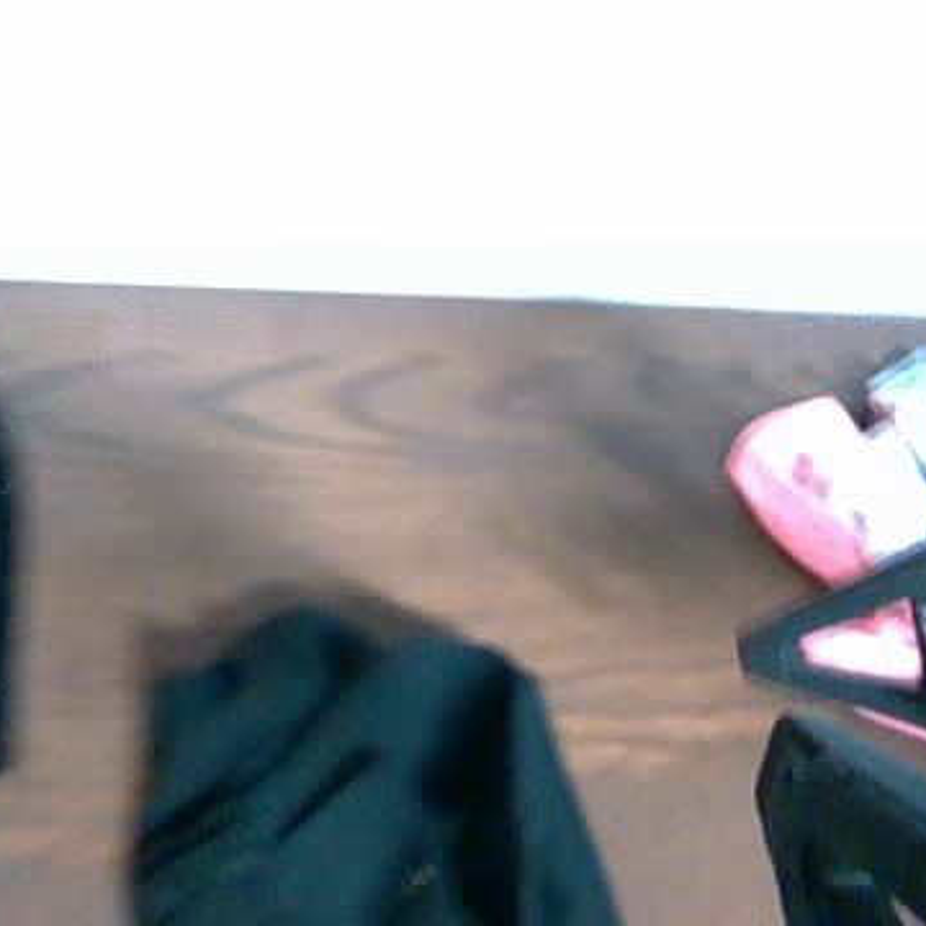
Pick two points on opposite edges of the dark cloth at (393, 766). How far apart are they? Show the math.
Real size ≈ 18.4 cm
Edges: (153, 766), (562, 766)
Apparent size = 562 − 153 = 409 px
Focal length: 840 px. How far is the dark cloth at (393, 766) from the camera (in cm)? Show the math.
Depth = focal length × real size / apparent size = 840 × 18.4 / 409 = 37.8 cm
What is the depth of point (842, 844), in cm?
7.9
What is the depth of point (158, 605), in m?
0.437
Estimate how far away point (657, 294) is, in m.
0.682
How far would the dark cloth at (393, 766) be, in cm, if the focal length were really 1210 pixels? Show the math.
Depth = focal length × real size / apparent size = 1210 × 18.4 / 409 = 54.4 cm
